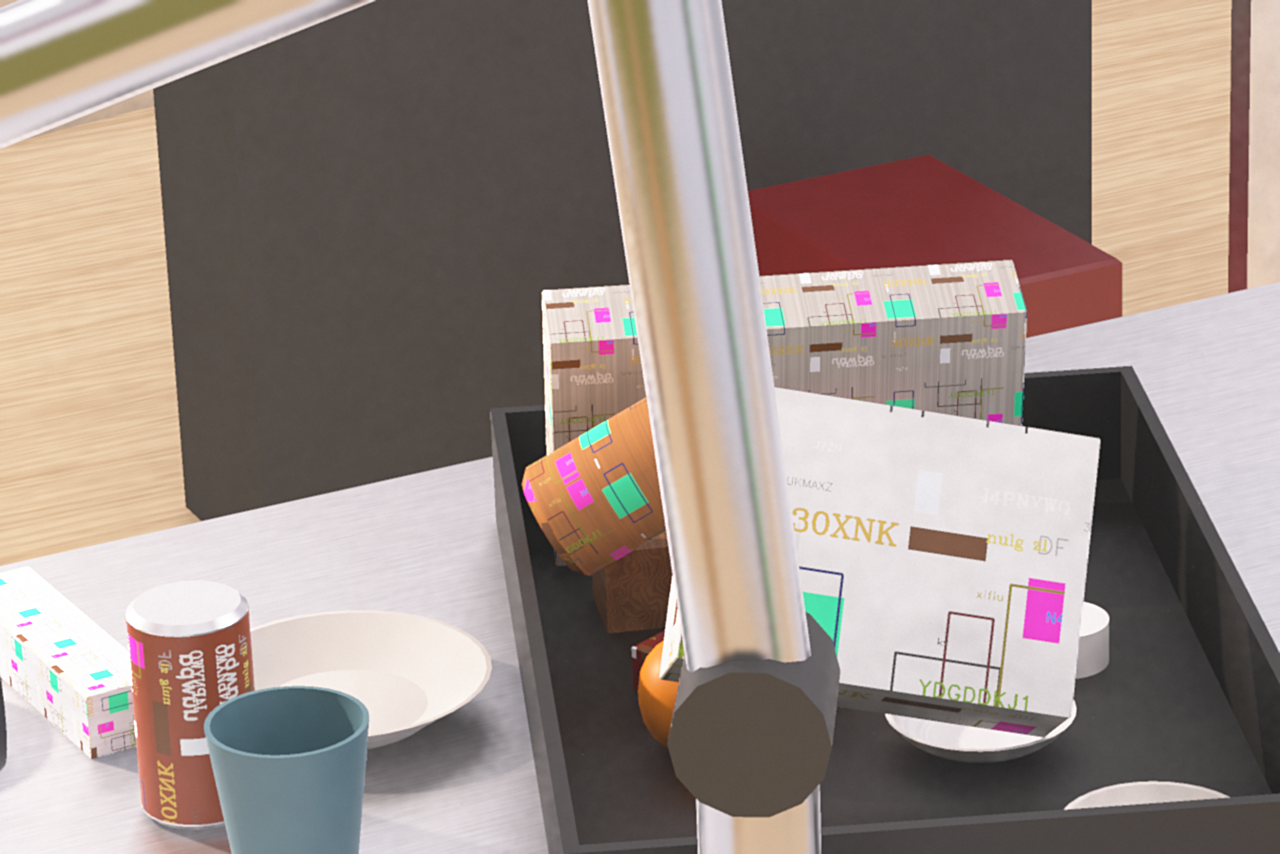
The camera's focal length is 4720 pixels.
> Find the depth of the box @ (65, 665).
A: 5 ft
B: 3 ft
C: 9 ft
C
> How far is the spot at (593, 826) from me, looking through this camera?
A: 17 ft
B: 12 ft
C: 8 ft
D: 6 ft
C
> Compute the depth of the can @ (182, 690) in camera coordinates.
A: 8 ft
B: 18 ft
A
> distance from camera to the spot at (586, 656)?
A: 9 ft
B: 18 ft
A
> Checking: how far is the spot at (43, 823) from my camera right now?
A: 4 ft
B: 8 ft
B
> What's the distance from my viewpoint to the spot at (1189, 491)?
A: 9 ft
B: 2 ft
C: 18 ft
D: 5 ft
A
